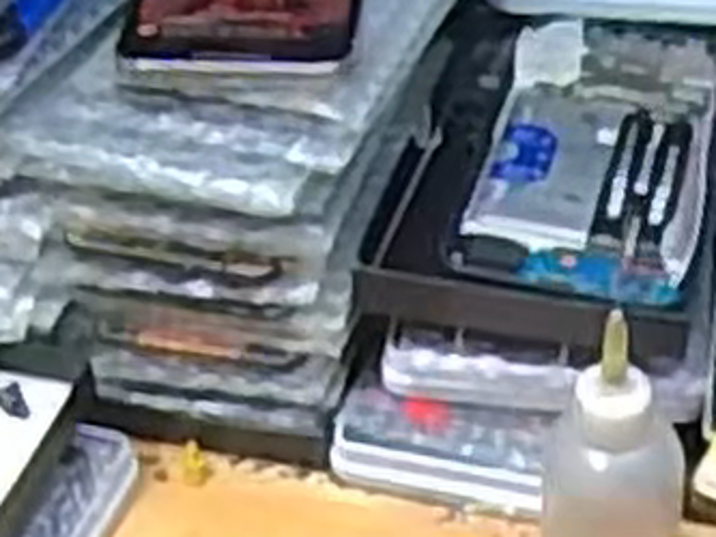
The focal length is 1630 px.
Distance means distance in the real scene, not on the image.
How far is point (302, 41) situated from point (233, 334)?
92mm

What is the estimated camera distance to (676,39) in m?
0.588

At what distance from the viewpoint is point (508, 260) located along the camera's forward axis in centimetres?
49.1

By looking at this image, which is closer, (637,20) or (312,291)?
(312,291)

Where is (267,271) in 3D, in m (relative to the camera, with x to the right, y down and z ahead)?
(-0.027, 0.001, 0.481)

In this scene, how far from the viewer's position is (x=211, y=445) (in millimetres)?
521

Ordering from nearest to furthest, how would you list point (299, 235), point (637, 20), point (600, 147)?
point (299, 235) → point (600, 147) → point (637, 20)

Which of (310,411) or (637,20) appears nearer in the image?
(310,411)

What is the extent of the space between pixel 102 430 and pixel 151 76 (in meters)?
0.113

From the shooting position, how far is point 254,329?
49.3cm

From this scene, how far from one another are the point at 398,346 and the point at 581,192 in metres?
0.077

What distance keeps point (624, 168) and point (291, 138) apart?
0.396ft

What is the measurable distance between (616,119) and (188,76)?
15.7 centimetres

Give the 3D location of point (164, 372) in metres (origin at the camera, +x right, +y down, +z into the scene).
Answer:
(-0.061, 0.033, 0.509)

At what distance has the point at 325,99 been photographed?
0.463m

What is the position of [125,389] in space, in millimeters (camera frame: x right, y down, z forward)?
(-73, 38, 512)

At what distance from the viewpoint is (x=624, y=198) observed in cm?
51.4

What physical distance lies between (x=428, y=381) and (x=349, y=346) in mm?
28

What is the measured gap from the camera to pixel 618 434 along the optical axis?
412 mm

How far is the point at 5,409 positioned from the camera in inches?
19.31

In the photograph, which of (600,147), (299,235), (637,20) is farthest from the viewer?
(637,20)

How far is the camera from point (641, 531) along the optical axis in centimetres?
43.3
